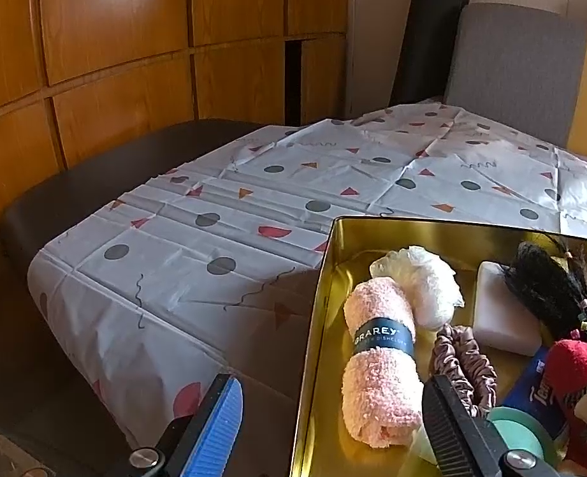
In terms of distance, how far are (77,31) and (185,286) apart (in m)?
0.649

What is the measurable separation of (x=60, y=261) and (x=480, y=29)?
114.3 centimetres

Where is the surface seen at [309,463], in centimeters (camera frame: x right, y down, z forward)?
(0.7, 13.4, 20.7)

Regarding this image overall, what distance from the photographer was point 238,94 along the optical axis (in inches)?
42.86

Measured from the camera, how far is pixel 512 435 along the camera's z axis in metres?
0.177

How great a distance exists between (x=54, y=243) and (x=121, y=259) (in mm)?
133

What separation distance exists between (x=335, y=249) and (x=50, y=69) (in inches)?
27.22

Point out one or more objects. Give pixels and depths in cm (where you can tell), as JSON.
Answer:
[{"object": "pink scrunchie", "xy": [464, 365], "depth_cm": 25.0}, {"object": "gold metal tray", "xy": [315, 342]}, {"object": "rolled pink towel", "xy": [382, 368], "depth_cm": 22.3}, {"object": "white block", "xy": [503, 317], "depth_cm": 27.2}, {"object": "dark seat", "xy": [117, 189], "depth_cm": 58.4}, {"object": "white pouf", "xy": [420, 278], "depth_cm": 28.8}]

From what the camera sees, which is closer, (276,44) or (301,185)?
(301,185)

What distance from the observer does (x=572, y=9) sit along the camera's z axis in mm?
858

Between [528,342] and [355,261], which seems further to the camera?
[355,261]

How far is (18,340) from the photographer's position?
2.310 feet

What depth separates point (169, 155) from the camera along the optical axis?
696 mm

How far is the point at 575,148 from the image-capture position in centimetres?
82.4

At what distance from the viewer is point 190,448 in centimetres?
7.8

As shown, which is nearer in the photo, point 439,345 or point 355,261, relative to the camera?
point 439,345

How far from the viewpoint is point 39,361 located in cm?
76.0

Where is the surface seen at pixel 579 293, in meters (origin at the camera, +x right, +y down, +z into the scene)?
(0.215, 0.037, 0.237)
